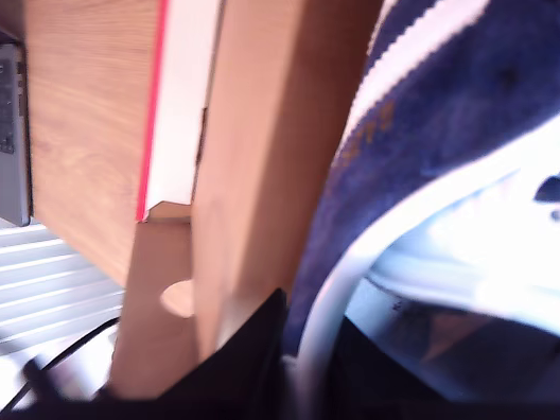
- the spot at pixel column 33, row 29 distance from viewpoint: 53 centimetres
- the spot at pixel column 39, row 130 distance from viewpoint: 54 centimetres
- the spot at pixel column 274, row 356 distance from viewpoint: 10 centimetres
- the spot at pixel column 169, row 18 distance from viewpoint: 31 centimetres
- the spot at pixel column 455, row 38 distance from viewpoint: 8 centimetres
